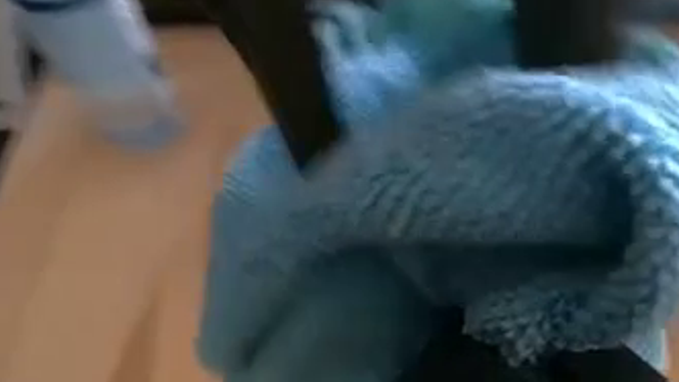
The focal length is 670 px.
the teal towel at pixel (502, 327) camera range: 87 millimeters.
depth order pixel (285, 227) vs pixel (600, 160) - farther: Pixel (285, 227).
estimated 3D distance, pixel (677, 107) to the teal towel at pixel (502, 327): 39 millimeters.
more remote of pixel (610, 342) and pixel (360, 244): Pixel (360, 244).
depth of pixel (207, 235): 449 millimeters.
